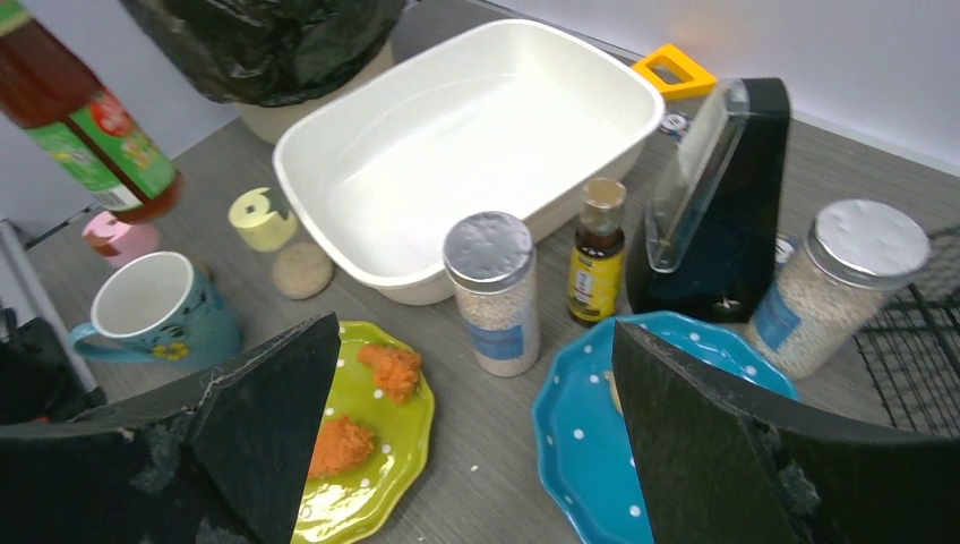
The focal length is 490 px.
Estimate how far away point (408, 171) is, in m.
0.575
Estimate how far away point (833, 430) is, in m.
0.067
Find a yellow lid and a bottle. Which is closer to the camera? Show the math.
Yellow lid: at (262, 218), depth ≈ 41.2 cm
Bottle: at (58, 102), depth ≈ 26.9 cm
Compare the depths: 26.9 < 41.2
Closer: bottle
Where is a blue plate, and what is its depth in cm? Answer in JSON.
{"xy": [584, 458], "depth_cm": 36.3}
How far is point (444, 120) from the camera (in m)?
0.615
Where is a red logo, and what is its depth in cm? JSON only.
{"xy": [111, 118], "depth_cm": 29.4}
